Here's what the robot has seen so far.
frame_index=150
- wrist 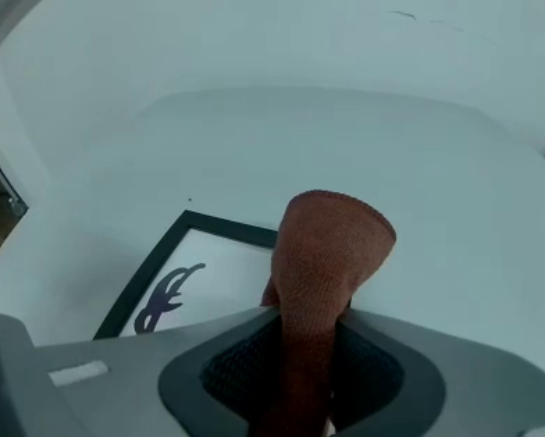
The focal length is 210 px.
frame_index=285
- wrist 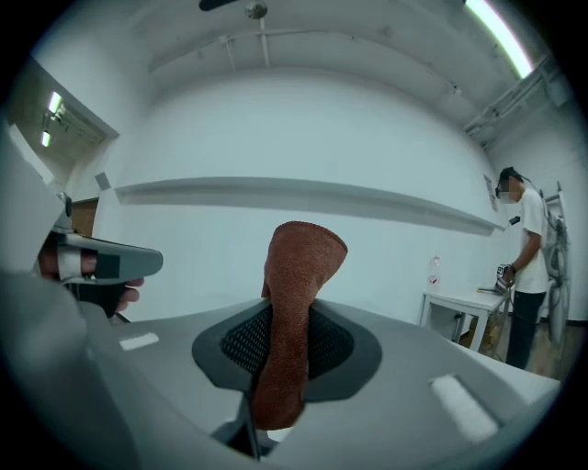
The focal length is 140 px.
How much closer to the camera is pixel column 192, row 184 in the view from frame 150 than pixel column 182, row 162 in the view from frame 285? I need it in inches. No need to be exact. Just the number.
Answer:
21
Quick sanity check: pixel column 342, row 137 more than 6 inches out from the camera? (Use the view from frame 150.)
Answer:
Yes
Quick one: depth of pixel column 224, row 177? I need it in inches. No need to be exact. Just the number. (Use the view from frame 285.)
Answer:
31
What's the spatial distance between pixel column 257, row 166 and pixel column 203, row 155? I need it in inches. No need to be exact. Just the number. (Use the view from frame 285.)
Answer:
18
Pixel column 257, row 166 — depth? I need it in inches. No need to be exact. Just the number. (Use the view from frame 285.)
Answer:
31
